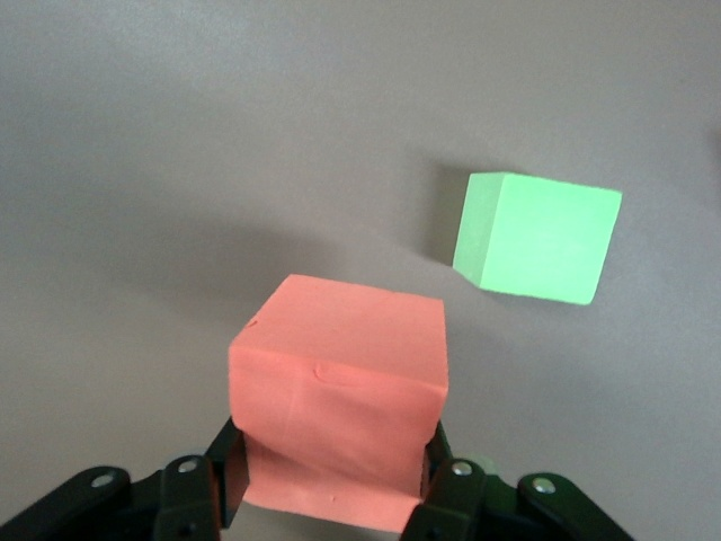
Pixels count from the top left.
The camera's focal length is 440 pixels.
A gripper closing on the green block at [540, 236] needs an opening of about 6 centimetres.
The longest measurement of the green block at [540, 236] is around 9 centimetres.
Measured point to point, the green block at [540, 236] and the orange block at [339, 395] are 14 centimetres apart.
